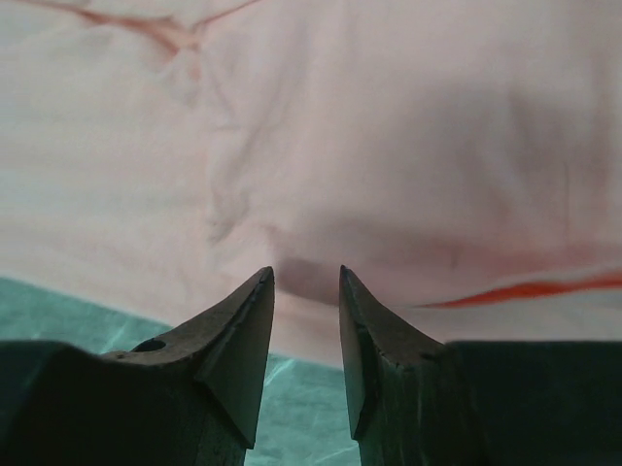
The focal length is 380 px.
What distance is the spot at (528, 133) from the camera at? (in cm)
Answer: Estimated at 14.3 cm.
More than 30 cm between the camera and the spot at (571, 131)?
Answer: no
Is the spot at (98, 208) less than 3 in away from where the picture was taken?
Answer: no
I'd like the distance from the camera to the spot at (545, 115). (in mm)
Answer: Somewhere near 140 mm.
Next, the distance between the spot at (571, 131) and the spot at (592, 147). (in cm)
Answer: Roughly 1.0 cm.
